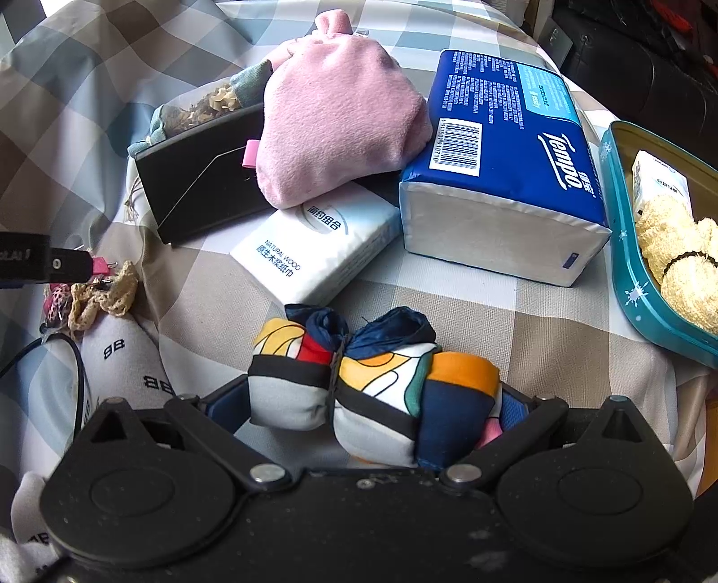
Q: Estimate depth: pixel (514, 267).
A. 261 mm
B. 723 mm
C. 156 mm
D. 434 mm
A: C
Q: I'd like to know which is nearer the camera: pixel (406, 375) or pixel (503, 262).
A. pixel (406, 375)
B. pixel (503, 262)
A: A
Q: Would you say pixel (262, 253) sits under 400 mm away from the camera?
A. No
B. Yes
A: B
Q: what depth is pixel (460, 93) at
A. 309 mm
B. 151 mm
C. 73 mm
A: B
